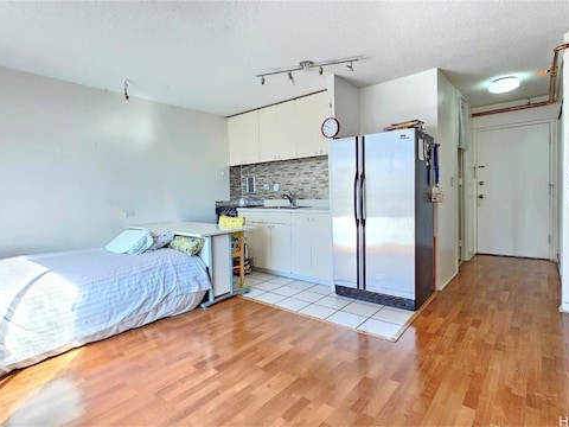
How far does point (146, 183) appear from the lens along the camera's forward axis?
13.1ft

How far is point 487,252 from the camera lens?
216 inches

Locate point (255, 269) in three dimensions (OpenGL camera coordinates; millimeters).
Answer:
(-426, -799, -4528)

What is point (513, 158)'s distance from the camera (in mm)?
5118

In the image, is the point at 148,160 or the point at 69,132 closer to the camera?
the point at 69,132

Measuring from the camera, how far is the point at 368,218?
10.6 feet

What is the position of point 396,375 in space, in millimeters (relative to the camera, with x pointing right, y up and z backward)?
(671, -980, -1995)

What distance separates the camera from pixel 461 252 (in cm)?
512

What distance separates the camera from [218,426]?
153 cm

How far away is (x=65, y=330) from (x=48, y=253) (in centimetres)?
124

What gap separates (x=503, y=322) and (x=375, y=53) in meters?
2.54

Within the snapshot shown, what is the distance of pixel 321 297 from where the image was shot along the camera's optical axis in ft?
11.3

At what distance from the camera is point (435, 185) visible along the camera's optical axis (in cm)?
351

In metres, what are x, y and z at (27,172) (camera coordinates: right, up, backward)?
(-2.52, 0.40, -2.96)

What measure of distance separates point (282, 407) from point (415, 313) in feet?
5.77

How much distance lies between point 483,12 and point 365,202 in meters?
1.67

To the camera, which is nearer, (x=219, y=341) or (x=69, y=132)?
(x=219, y=341)

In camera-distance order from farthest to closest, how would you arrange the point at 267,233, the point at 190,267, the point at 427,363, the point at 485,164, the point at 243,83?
the point at 485,164, the point at 267,233, the point at 243,83, the point at 190,267, the point at 427,363

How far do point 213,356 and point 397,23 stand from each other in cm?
274

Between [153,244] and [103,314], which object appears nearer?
[103,314]

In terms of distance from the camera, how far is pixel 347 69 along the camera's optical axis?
333 cm

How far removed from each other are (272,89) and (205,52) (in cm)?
122

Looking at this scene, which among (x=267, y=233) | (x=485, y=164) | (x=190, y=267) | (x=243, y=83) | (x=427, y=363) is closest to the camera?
(x=427, y=363)
